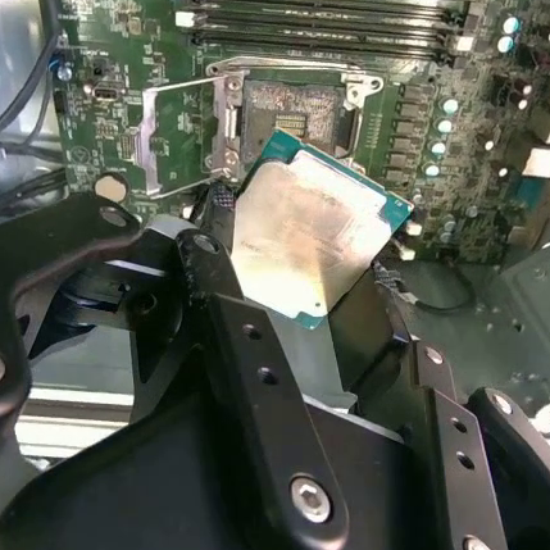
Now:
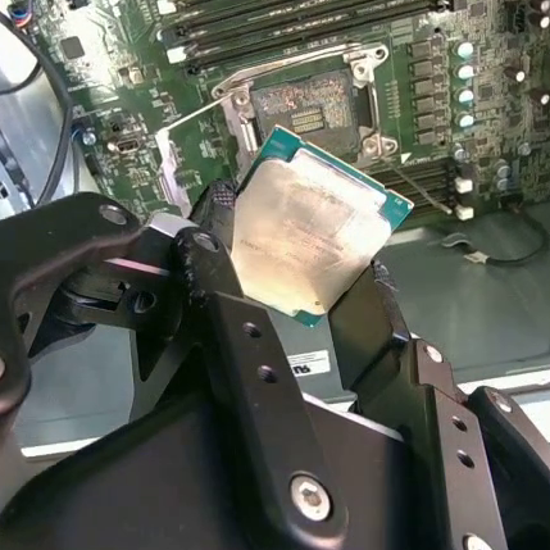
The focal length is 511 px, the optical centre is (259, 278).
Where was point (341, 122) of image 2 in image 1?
[321, 136]
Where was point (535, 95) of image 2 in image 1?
[495, 166]
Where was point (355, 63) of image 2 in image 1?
[351, 85]
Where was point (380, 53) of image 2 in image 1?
[375, 83]
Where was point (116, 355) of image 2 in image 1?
hidden
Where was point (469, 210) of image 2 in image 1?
[411, 253]
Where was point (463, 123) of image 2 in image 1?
[428, 172]
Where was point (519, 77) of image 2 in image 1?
[488, 146]
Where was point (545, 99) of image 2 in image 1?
[503, 172]
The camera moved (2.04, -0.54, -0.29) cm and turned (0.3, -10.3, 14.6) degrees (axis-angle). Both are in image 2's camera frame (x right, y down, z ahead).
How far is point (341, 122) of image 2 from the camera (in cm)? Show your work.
In image 1: (321, 136)
Lens distortion: small
Without the rotation = (321, 136) rotated by (-0.3, 10.3, -14.6) degrees = (377, 111)
Parallax in x = 377 - 341 = 36 px
Pixels from centre = 377 - 259 = 118 px
Depth = (focal length × move right - pixels from centre × move ahead) / parallax = (511 × 2.04 - 118 × (-0.29)) / 36 = (1042.44 - (-34.22)) / 36 = 1076.66 / 36 = 29.9 cm
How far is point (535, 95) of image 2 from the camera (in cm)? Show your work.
In image 1: (495, 166)
Lens distortion: small
Without the rotation = (495, 166) rotated by (-0.3, 10.3, -14.6) degrees = (575, 84)
Parallax in x = 575 - 535 = 40 px
Pixels from centre = 575 - 259 = 316 px
Depth = (focal length × move right - pixels from centre × move ahead) / parallax = (511 × 2.04 - 316 × (-0.29)) / 40 = (1042.44 - (-91.64)) / 40 = 1134.08 / 40 = 28.4 cm
